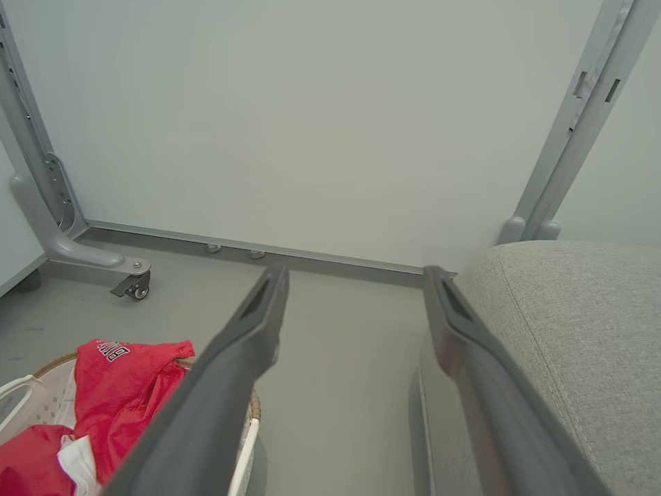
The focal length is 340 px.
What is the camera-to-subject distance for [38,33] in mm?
583

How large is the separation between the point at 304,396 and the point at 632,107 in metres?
0.73

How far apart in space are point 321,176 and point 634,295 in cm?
51.5

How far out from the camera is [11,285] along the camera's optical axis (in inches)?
25.10

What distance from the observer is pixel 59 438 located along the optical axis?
15.53 inches

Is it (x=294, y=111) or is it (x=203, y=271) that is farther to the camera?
(x=203, y=271)

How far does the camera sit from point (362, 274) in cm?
85.2

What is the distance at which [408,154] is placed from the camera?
2.039ft

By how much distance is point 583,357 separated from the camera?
0.847 feet

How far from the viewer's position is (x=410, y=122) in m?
0.59

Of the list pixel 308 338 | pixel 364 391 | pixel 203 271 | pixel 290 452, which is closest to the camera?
pixel 290 452

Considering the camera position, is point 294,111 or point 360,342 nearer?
point 294,111

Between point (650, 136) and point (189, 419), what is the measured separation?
779mm

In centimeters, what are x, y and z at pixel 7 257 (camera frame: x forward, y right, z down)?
(62.2, -59.8, 1.7)

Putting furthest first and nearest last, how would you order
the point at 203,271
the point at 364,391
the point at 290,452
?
the point at 203,271, the point at 364,391, the point at 290,452

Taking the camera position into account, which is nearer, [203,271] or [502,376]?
[502,376]

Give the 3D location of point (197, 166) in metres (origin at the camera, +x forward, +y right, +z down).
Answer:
(0.697, -0.271, -0.167)

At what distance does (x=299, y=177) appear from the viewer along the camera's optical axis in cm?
68.0

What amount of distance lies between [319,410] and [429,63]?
0.60m

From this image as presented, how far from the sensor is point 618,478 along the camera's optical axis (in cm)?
19.3

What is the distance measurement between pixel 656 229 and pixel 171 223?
103.1 cm

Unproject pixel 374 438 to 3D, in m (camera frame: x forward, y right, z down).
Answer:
(0.532, 0.071, 0.304)

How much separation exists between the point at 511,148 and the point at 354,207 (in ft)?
1.02
